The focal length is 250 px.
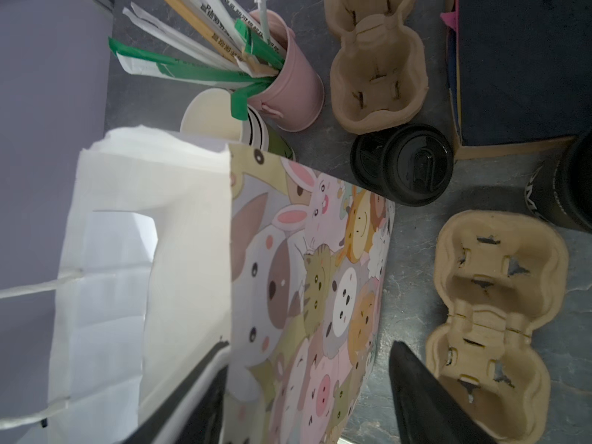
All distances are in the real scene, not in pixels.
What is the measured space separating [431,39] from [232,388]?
38.9 centimetres

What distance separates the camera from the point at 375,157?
11.50 inches

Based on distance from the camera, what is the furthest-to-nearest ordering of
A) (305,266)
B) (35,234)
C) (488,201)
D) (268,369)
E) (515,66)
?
(35,234), (488,201), (515,66), (305,266), (268,369)

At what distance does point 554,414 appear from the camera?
25.3 cm

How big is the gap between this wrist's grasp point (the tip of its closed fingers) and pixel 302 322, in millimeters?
20

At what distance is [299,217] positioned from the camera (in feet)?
0.340

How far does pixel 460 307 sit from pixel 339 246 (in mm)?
193

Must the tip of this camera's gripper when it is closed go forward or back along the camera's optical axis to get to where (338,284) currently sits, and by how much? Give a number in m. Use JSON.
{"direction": "forward", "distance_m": 0.059}

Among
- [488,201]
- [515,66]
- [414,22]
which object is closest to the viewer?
[515,66]

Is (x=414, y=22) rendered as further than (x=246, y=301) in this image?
Yes

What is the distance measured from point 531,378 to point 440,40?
35.6cm

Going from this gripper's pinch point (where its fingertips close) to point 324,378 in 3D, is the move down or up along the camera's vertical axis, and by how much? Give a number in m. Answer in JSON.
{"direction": "down", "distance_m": 0.039}

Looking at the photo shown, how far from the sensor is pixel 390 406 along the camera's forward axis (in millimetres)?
320

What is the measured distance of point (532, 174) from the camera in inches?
10.23

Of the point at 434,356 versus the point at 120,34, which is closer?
the point at 434,356

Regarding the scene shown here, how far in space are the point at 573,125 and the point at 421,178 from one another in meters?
0.127

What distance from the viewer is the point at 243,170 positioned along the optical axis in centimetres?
7.2

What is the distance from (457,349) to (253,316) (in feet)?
1.002

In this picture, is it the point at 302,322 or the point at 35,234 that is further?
the point at 35,234

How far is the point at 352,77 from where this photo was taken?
30.5cm

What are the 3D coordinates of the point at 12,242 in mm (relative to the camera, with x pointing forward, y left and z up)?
(533, 574, -39)

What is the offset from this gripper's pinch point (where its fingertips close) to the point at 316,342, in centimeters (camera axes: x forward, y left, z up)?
(3.8, -0.6, -1.1)

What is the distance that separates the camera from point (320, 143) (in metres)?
0.362

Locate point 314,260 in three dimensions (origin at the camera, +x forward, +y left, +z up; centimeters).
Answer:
(12.2, -1.0, -1.7)

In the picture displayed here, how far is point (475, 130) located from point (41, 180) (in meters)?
0.793

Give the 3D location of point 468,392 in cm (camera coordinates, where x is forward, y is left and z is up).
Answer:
(27.7, -19.5, -17.9)

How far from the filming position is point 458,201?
289 mm
